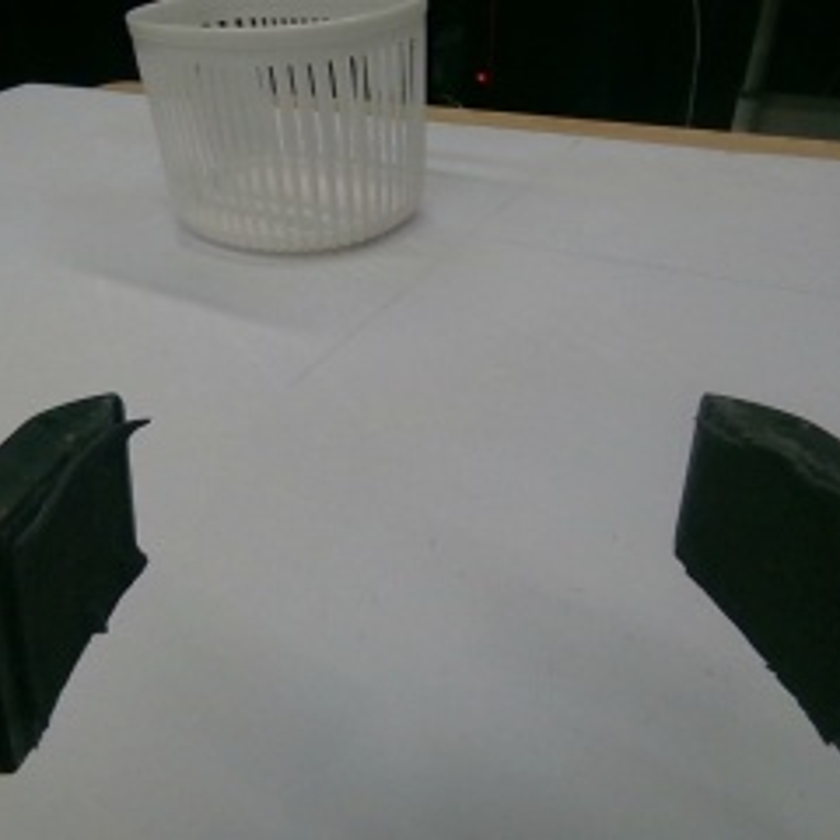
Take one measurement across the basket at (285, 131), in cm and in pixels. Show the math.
Actual size ≈ 11.7 cm
Edge pixels: (155, 127), (425, 127)
Apparent size = 425 - 155 = 270 px
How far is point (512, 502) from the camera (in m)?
0.20
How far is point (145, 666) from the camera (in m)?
0.17
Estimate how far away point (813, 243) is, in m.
0.31
